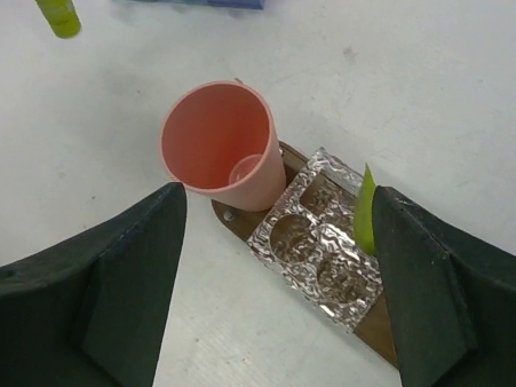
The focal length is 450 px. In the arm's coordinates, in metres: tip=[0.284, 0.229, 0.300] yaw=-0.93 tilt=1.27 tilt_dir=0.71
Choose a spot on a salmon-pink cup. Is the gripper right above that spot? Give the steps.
Salmon-pink cup: at (221, 149)
Where the gripper would land: (331, 267)
Gap right in the picture ~ -0.101 m
Gap up in the picture ~ 0.112 m
Picture right, in the arm's axes = (cos(yaw), sin(yaw)) = (cos(-0.93), sin(-0.93)) = (0.598, -0.802)
Picture up, in the arm's axes = (-sin(yaw), cos(yaw)) = (0.802, 0.598)
Move = gap right * picture right + gap up * picture up = -0.101 * (0.598, -0.802) + 0.112 * (0.802, 0.598) = (0.029, 0.148) m
New position = tip + move = (0.284, 0.229) + (0.029, 0.148) = (0.313, 0.377) m
Distance to move = sqrt(0.029**2 + 0.148**2) = 0.151 m
Lined up (within 0.02 m)? 0.151 >= 0.02, so no
